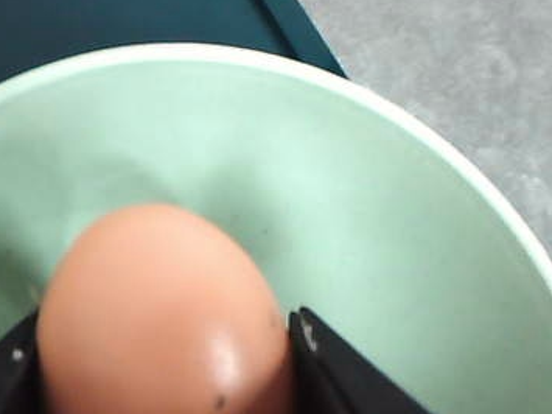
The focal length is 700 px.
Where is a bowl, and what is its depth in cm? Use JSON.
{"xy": [367, 223], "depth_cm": 14.6}
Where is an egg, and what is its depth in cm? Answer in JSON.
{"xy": [167, 368], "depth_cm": 9.9}
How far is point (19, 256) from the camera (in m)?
0.148
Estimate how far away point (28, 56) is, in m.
0.192
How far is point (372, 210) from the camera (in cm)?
14.5
